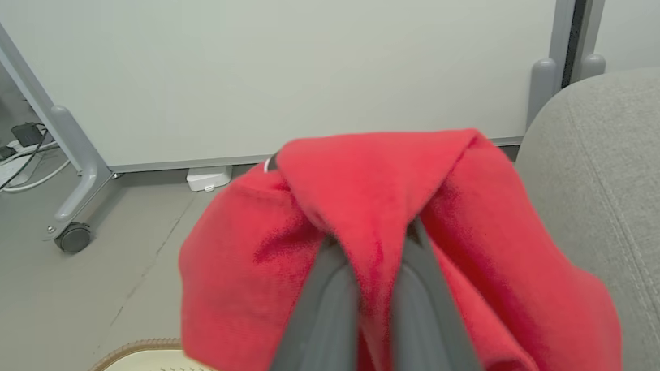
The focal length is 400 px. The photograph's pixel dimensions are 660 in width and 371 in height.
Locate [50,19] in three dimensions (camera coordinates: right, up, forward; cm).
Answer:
(-48.8, 29.2, 72.3)

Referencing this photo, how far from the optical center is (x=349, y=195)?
0.236ft

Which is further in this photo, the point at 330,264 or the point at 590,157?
the point at 590,157

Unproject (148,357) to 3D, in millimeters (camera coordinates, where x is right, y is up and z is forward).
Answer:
(-208, -198, 486)

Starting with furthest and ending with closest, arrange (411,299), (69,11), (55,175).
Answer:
(55,175) > (69,11) > (411,299)

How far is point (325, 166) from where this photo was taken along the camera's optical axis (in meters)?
0.078

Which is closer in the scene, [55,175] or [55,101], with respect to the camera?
[55,101]

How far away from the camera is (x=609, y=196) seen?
0.880ft

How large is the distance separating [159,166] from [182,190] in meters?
0.072

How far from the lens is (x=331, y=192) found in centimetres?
7.3

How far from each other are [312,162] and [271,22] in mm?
645

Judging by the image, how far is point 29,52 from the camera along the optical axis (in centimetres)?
78.0

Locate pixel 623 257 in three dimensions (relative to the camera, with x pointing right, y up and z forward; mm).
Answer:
(190, -48, 235)

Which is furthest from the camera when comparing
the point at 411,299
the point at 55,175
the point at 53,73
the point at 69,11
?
the point at 55,175

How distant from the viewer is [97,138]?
904 mm

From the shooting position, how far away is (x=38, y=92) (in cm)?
84.2

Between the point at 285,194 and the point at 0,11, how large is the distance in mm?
916

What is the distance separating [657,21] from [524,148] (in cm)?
36.8

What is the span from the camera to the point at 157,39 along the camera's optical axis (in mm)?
715

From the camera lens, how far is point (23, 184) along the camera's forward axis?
44.74 inches

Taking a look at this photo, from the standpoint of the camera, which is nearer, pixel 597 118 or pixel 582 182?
pixel 582 182

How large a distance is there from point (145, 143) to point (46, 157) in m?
0.537

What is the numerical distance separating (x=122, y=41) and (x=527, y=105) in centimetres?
73.8
